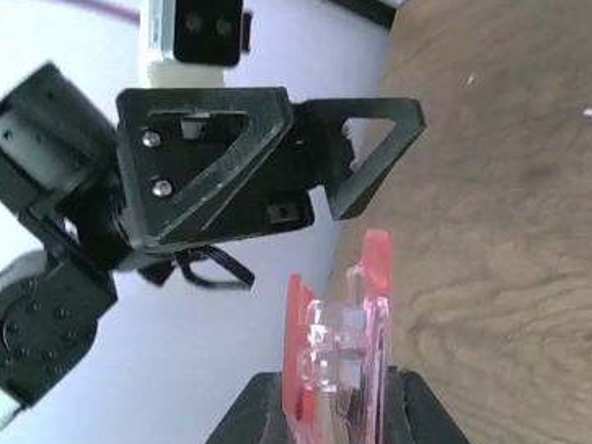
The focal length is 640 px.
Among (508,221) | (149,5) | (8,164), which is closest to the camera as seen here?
(149,5)

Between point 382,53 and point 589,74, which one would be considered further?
point 382,53

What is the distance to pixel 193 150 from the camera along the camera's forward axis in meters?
0.27

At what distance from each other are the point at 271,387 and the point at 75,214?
30.4 centimetres

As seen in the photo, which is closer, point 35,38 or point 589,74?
point 589,74

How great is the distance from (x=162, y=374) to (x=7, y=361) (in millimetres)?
450

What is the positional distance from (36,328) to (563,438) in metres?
0.32

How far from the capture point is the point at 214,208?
251 millimetres

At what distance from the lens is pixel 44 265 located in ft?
1.15

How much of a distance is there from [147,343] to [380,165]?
1.796ft

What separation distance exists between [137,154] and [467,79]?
0.46 metres

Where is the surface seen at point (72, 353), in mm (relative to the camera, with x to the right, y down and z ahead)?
(-120, 70, 352)

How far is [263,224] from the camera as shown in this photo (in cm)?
31.0

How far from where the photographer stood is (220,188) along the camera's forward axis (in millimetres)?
242

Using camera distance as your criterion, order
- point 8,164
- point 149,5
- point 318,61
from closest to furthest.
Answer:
point 149,5 < point 8,164 < point 318,61

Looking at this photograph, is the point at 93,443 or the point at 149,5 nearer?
the point at 149,5

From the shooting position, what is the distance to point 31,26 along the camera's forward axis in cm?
73.9

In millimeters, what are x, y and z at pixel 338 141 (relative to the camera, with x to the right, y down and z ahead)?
(22, -42, 327)

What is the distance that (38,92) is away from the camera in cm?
33.0

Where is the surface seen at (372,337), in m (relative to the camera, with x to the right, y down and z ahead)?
(0.011, 0.016, 0.090)

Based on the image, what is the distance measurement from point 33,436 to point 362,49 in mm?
645

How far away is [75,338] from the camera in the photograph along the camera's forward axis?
0.35 metres

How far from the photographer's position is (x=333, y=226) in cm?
86.9
